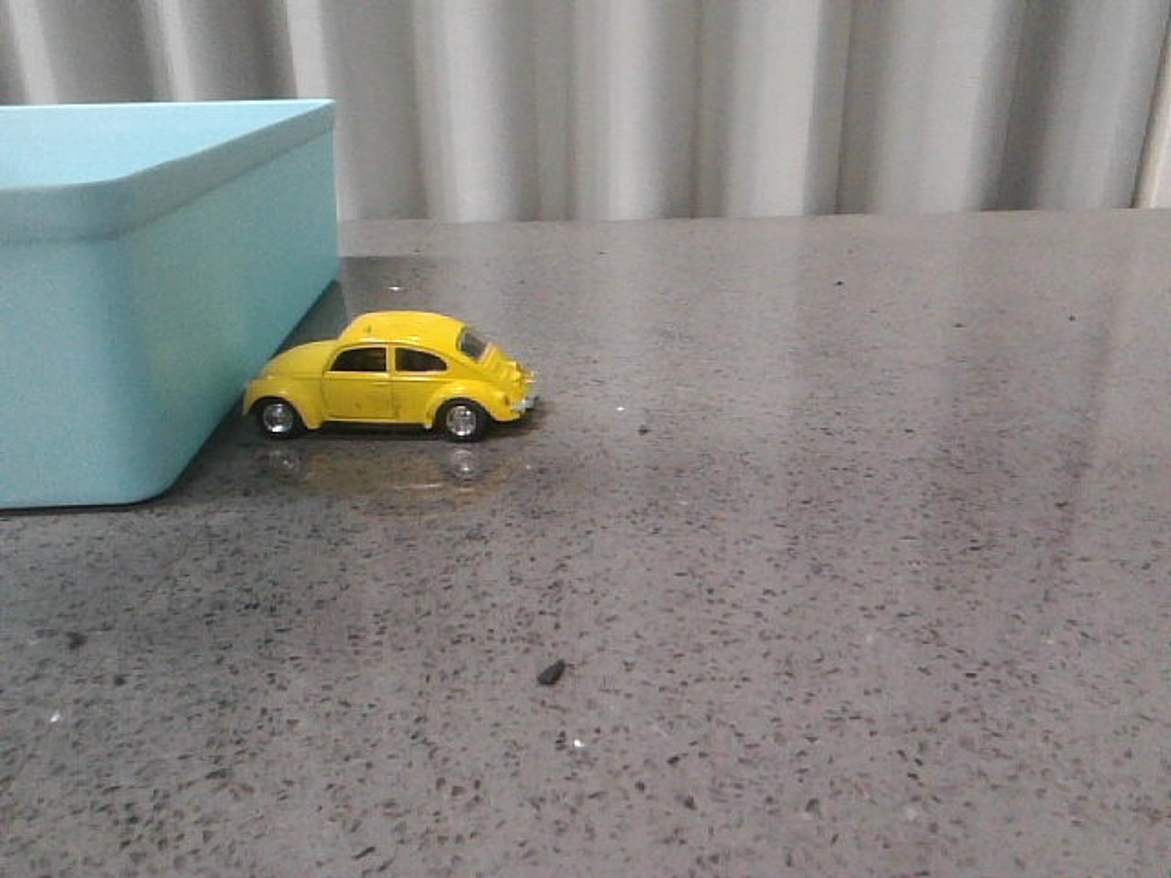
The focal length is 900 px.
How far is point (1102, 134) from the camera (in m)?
0.695
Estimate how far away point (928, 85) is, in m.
0.709
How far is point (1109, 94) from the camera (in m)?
0.684
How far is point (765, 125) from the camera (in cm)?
70.9
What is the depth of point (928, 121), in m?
0.713
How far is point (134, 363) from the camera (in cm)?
26.9
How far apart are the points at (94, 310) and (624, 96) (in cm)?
51.5
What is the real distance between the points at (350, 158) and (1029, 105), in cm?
57.0
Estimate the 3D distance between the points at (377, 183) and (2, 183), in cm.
28.1
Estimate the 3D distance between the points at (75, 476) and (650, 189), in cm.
53.0
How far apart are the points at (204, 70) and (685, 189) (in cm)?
40.2
